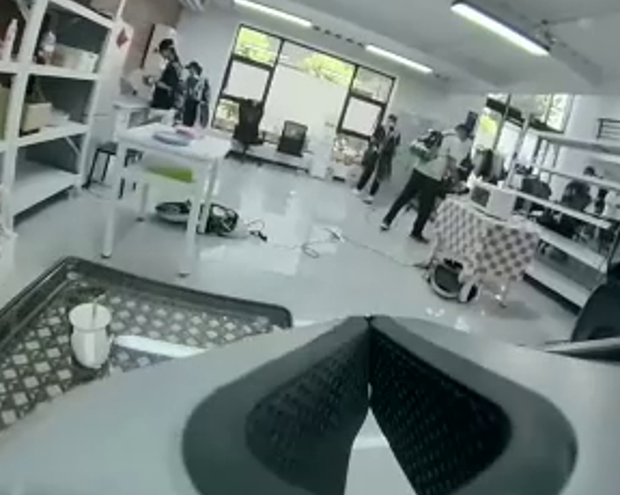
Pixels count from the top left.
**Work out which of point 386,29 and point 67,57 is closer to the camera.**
point 67,57

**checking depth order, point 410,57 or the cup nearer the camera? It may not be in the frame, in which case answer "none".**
the cup

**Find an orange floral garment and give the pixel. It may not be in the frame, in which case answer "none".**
none

